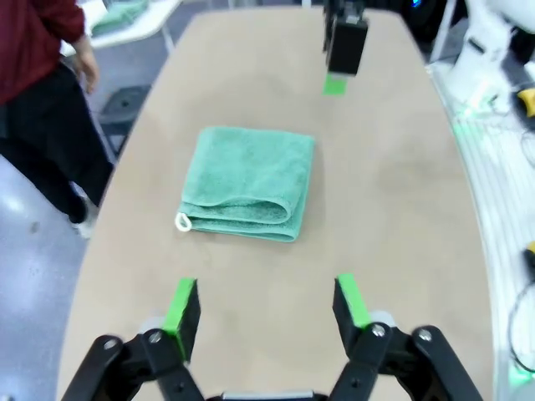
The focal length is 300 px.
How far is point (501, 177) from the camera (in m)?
0.567
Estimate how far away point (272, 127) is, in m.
0.497
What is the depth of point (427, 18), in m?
1.763
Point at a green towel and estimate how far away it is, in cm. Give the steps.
Position in the image: (246, 187)
Edge pixels: (187, 173), (307, 189)
Size in pixels = sqrt((307 - 187)^2 + (189 - 173)^2) = 121 px
Physical size ≈ 17.6 cm
Depth = focal length * physical size / size in pixels = 300 * 17.6 / 121 = 43.6 cm
